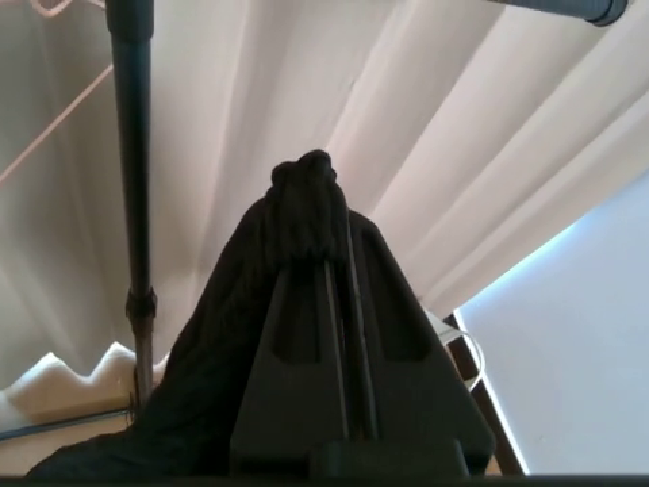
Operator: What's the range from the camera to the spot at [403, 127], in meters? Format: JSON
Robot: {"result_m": 0.640}
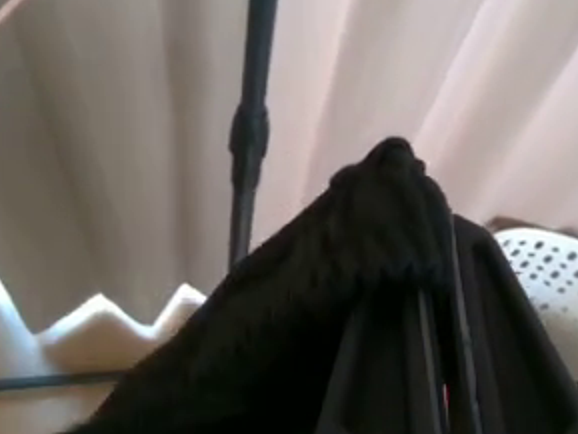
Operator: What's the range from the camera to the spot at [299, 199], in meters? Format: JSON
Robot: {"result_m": 1.073}
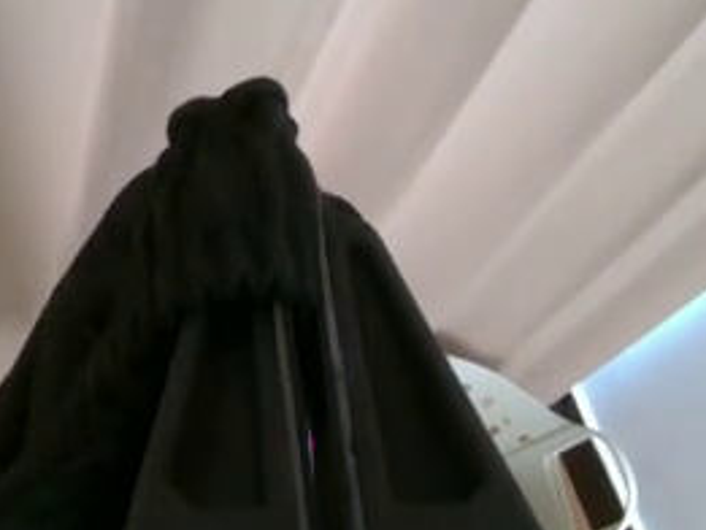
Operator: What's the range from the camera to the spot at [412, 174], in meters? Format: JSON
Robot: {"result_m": 0.792}
